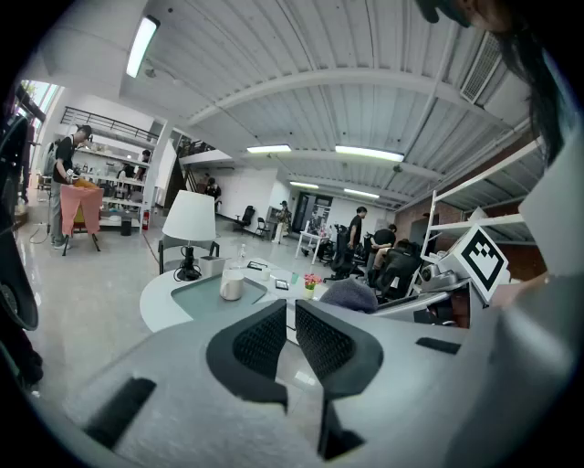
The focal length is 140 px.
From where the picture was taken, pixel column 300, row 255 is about 3955 millimeters away.
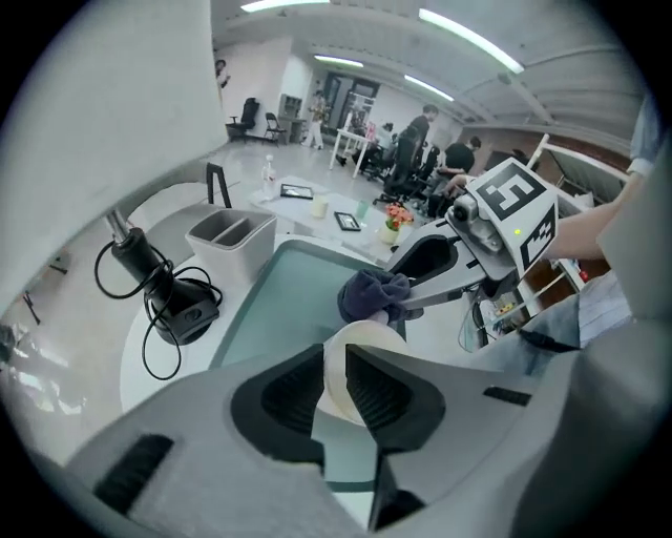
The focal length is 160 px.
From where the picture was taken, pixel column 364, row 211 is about 907 millimeters away.
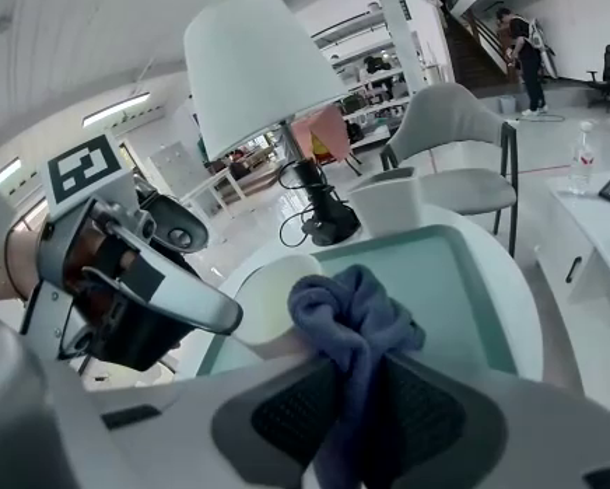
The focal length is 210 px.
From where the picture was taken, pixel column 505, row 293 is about 127 millimeters away.
